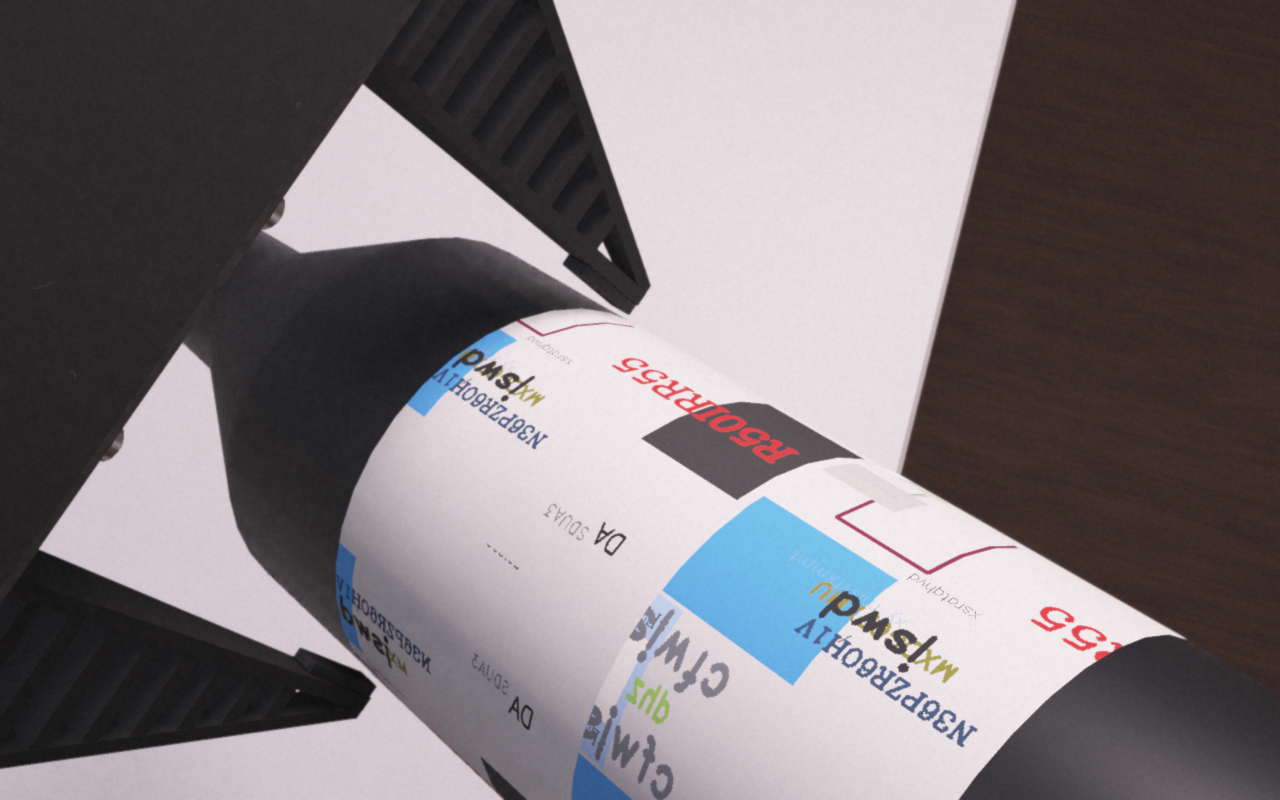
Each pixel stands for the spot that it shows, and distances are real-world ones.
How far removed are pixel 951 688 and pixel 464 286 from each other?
0.12 meters

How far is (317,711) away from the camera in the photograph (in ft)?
0.83

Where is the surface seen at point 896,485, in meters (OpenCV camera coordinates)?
(0.036, 0.012, 0.219)

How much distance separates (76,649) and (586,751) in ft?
0.24

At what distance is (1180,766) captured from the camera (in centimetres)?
16.9

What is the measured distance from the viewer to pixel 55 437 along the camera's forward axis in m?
0.17

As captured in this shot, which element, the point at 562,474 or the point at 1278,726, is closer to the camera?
the point at 1278,726

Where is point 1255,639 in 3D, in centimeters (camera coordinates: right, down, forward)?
(53.3, 20.8, 134.3)

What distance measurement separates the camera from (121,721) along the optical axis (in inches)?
9.04

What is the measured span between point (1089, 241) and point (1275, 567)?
346 millimetres

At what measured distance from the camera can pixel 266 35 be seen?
172 mm

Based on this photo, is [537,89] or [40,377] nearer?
[40,377]

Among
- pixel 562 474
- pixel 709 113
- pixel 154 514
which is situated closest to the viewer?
pixel 562 474

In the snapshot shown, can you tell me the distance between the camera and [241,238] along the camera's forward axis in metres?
0.18

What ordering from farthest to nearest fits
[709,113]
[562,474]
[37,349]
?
[709,113], [562,474], [37,349]

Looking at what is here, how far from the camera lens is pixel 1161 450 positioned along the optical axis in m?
1.41

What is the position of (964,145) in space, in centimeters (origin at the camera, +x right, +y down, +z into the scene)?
(12.8, -10.1, 61.2)

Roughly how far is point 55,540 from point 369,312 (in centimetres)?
33.7

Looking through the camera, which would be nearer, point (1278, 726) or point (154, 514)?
point (1278, 726)

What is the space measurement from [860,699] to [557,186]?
9.6 centimetres

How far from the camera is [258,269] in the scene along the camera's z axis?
12.19 inches

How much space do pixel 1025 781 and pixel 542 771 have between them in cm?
7.1

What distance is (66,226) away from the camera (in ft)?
0.54
